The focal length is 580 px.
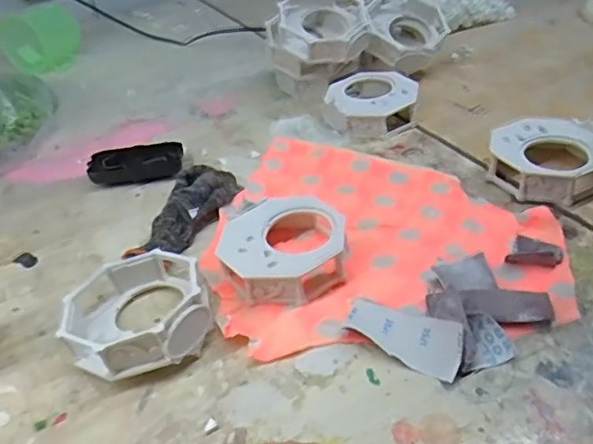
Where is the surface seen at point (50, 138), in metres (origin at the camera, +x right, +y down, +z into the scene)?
(-0.333, -0.114, 0.792)

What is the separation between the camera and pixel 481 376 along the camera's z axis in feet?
1.445

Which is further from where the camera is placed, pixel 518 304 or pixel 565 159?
pixel 565 159

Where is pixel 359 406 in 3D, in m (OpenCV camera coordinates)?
(0.047, 0.136, 0.429)

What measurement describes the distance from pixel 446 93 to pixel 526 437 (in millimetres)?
517

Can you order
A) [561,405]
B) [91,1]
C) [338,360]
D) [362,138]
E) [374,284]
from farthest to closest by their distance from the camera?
[91,1]
[362,138]
[374,284]
[338,360]
[561,405]

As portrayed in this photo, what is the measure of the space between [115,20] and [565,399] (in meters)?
1.043

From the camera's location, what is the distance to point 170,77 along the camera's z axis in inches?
36.02

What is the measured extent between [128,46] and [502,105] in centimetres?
65.5

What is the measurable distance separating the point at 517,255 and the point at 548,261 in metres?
0.027

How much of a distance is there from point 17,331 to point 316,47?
47.3cm

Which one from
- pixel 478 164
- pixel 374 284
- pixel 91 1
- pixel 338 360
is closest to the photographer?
pixel 338 360

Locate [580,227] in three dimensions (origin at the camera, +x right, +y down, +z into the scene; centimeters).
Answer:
(27.5, 0.6, 56.7)

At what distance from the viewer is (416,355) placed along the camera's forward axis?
0.455 meters

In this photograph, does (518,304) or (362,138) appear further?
(362,138)

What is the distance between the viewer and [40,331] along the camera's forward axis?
52.0 centimetres

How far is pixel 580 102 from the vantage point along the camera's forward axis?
0.750 metres

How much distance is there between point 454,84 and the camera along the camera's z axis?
82.4cm

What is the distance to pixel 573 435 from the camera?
398 millimetres

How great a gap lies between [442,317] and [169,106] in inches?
21.50

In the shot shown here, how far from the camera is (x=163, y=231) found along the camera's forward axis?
0.577 metres

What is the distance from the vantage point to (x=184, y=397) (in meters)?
0.447

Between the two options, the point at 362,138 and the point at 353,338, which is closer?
the point at 353,338
